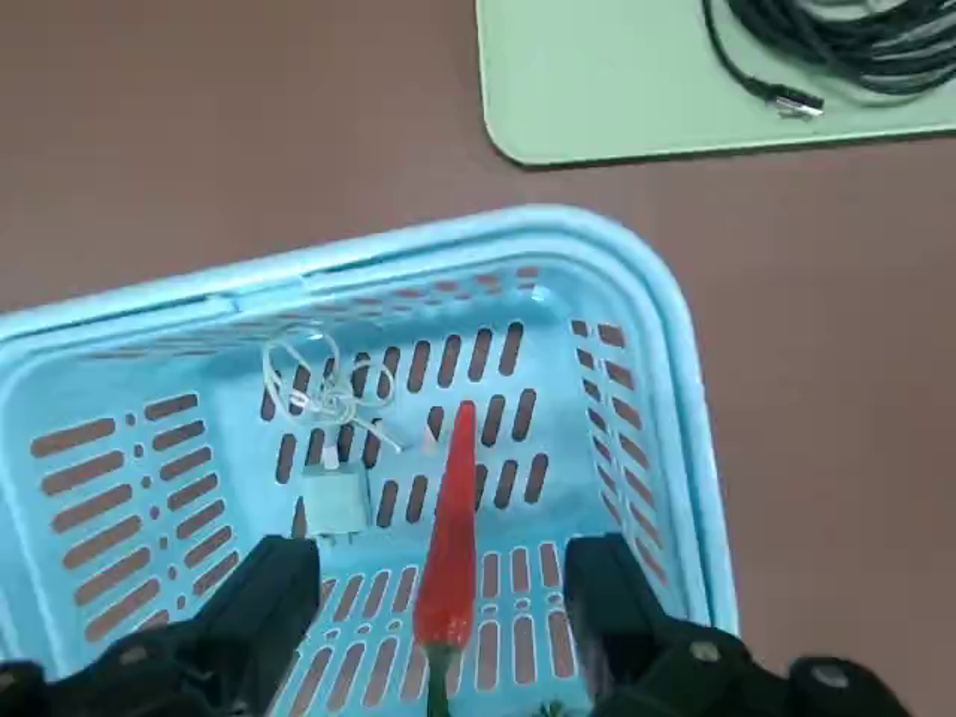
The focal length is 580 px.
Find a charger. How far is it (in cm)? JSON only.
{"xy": [336, 501], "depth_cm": 39.4}
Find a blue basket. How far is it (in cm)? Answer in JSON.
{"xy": [657, 375], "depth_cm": 22.2}
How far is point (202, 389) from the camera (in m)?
0.40
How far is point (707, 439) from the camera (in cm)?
22.4
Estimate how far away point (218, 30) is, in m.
0.39
